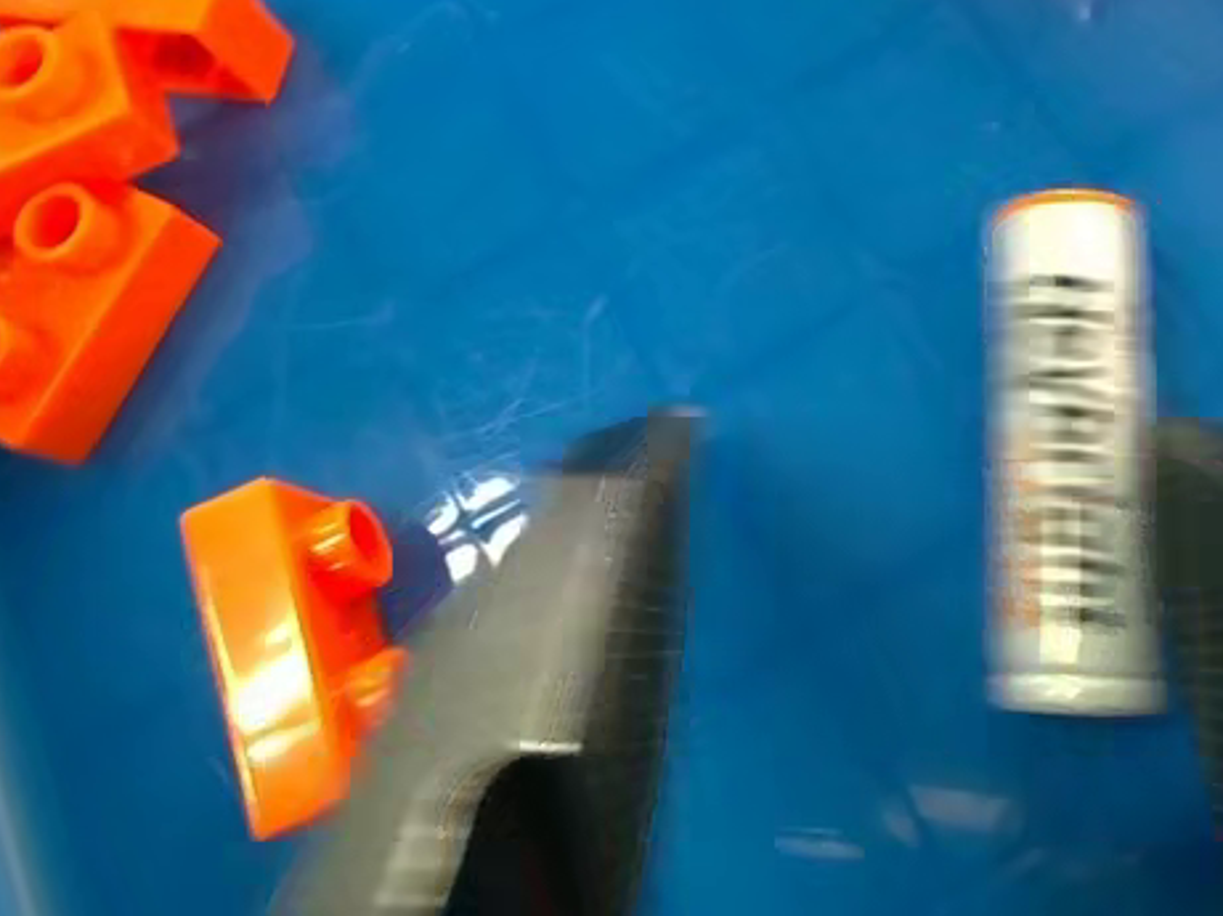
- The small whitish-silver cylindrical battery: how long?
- I'd put the small whitish-silver cylindrical battery at 51 mm.
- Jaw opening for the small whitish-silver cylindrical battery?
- 14 mm or so.
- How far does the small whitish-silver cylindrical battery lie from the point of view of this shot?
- The depth is 95 mm.
